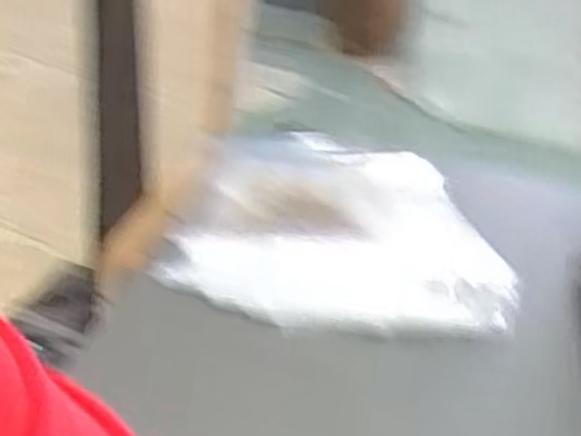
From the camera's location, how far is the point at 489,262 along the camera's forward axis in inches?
31.72

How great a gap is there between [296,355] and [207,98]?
1.268 feet

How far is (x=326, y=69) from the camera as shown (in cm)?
276.2

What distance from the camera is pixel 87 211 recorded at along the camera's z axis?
108.1 centimetres

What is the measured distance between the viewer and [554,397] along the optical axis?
0.650 meters

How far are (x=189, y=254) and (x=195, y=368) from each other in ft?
0.392

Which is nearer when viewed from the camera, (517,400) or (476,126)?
(517,400)

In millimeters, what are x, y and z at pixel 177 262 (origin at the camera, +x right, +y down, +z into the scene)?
(-95, 37, 745)

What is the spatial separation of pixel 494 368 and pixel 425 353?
5.5 cm

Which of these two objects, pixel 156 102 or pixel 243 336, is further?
pixel 156 102

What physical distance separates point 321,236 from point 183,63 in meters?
0.280

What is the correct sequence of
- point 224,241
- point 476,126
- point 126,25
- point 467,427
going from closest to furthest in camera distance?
point 467,427 → point 224,241 → point 126,25 → point 476,126

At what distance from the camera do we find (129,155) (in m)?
1.035

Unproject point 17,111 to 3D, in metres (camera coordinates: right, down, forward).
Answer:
(-0.321, -0.125, 1.061)

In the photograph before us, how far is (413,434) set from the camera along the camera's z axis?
25.15 inches

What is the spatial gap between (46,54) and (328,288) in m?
0.489

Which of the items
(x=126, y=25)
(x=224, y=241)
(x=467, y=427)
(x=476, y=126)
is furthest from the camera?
(x=476, y=126)

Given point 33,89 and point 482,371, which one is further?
point 33,89

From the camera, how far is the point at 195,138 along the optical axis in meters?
0.985

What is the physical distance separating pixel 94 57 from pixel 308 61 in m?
1.798

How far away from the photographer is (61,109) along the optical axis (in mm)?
1051

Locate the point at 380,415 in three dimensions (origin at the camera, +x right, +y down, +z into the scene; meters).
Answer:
(0.066, 0.146, 0.648)

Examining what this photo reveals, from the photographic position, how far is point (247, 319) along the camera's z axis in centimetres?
70.4
